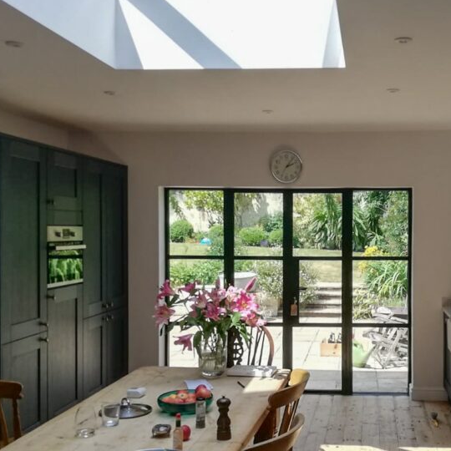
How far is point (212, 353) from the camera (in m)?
3.74
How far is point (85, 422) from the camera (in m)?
2.96
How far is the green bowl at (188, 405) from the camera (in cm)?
306.1
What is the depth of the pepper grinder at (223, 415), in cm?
272.3
